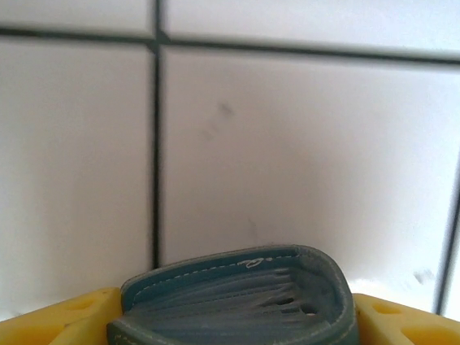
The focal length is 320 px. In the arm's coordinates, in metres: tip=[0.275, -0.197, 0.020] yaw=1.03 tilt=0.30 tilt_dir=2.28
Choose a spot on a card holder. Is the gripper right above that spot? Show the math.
Card holder: at (230, 326)
Spot straight below the gripper: (233, 307)
Error right in the picture ≈ -0.002 m
Error up in the picture ≈ 0.001 m
Picture right, in the arm's axes = (cos(yaw), sin(yaw)) = (cos(1.03), sin(1.03)) = (0.515, 0.857)
Picture up, in the arm's axes = (-sin(yaw), cos(yaw)) = (-0.857, 0.515)
Move = error right * picture right + error up * picture up = -0.002 * (0.515, 0.857) + 0.001 * (-0.857, 0.515) = (-0.002, -0.001) m
New position = tip + move = (0.275, -0.197) + (-0.002, -0.001) = (0.273, -0.198) m
Distance to move = sqrt((-0.002)^2 + (-0.001)^2) = 0.002 m
Lined up (within 0.02 m)? 0.002 < 0.02, so yes
